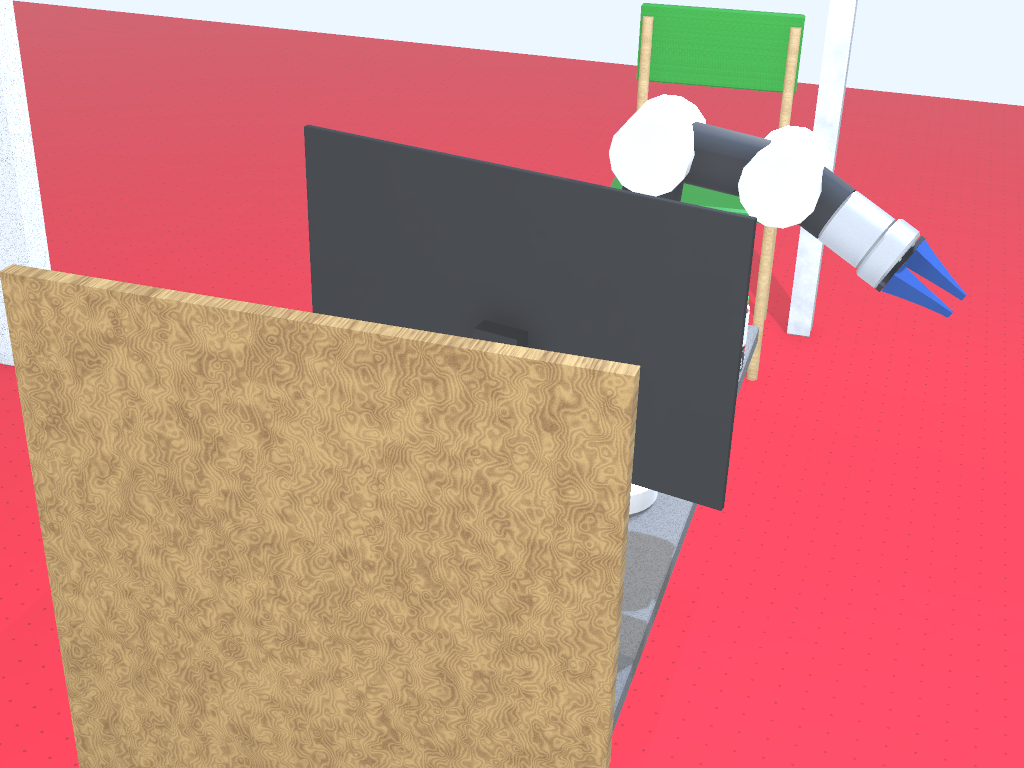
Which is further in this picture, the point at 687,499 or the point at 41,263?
the point at 41,263

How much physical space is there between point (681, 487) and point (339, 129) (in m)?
4.11

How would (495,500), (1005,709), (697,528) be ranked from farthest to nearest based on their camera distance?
1. (697,528)
2. (1005,709)
3. (495,500)

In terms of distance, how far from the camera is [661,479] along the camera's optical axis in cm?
149.2

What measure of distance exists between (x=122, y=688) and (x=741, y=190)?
85.9 cm

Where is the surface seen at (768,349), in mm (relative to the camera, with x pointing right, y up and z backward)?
(694, 93, -3708)

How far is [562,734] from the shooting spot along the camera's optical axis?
1.31 meters

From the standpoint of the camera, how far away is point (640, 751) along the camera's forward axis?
91.36 inches

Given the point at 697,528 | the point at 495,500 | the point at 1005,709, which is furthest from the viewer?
the point at 697,528

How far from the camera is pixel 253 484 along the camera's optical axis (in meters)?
1.29

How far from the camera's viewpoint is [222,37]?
21.640 feet

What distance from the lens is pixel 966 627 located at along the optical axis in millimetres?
2645

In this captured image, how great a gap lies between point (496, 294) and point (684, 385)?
0.23 meters

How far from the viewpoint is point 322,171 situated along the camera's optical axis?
1557 millimetres

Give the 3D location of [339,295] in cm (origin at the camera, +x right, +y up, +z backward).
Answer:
(-20.4, 10.4, -161.9)

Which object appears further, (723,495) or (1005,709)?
(1005,709)

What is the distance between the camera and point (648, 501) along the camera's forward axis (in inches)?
66.79

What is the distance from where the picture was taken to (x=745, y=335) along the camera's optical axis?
6.617 ft

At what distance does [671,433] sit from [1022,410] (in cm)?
226.3

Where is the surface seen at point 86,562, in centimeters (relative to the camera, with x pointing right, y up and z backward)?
(-43.6, -18.3, -140.4)

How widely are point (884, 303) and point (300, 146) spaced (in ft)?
7.55

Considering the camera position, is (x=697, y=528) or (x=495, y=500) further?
(x=697, y=528)

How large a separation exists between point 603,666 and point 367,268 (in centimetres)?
56.7
